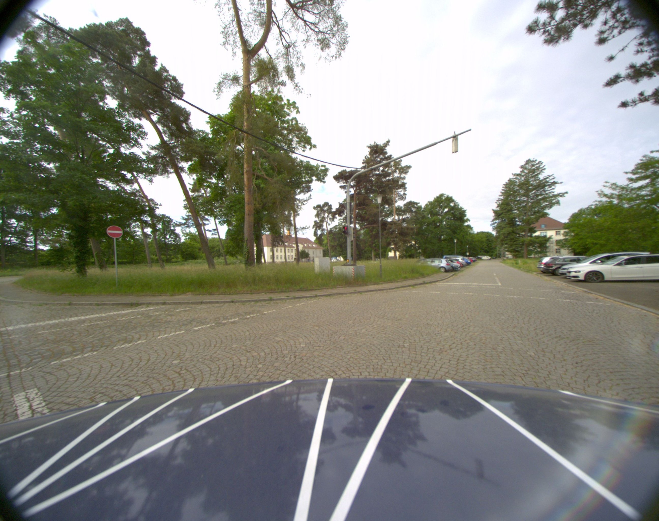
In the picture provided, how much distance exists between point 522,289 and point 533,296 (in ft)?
7.82

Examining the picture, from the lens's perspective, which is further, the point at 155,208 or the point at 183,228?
the point at 183,228

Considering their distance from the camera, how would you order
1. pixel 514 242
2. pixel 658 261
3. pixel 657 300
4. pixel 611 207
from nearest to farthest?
pixel 657 300 < pixel 658 261 < pixel 611 207 < pixel 514 242

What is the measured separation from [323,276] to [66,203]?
14.2 m

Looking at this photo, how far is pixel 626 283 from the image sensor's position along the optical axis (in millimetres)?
12000

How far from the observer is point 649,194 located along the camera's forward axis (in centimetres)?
1812

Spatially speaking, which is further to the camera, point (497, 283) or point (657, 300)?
point (497, 283)

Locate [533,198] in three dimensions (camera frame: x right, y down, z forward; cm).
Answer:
(6077, -1942, 6947)

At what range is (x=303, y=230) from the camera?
49.8ft

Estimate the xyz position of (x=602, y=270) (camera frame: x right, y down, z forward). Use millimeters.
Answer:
(14584, 411, 12423)

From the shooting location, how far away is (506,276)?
1816cm

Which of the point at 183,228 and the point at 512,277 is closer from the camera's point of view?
the point at 512,277

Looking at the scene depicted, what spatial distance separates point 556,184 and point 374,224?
7172 centimetres

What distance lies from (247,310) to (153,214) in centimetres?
1217

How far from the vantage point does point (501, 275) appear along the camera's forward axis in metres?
19.1

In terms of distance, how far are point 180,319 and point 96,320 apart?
2.62 metres

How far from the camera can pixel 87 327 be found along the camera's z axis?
637 cm

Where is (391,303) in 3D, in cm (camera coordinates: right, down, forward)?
(222, 147, 842)

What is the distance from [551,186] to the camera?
215 feet

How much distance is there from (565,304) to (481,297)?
235cm

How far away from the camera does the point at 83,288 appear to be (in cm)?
1197

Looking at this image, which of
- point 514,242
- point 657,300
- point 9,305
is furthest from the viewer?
point 514,242

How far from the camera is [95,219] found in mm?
16066
